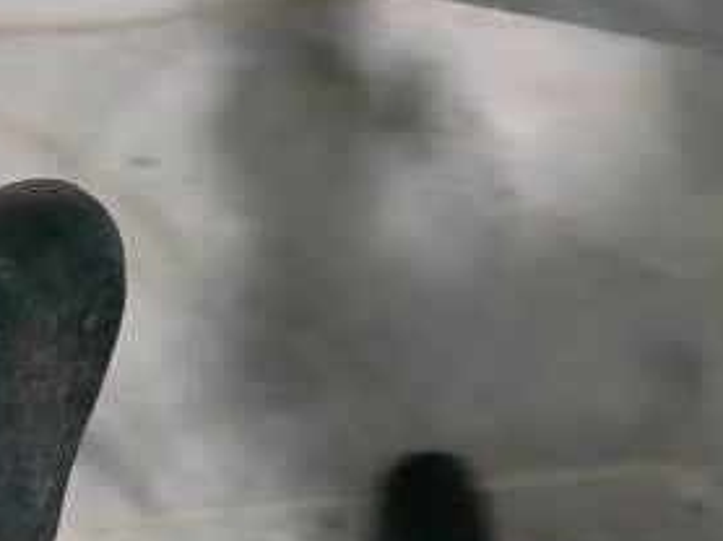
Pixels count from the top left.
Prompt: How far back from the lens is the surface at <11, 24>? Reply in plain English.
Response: 70.9 centimetres from the camera.

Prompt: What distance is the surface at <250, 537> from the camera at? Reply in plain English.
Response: Estimated at 64.4 centimetres.

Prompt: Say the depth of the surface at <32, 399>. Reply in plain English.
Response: 8.0 centimetres or so.

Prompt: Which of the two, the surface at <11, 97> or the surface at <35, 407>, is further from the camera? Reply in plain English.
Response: It's the surface at <11, 97>.

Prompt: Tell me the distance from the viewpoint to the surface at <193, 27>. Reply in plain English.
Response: Approximately 68.5 centimetres.

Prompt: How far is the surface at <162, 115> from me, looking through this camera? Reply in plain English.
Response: The surface at <162, 115> sits about 67.9 centimetres away.

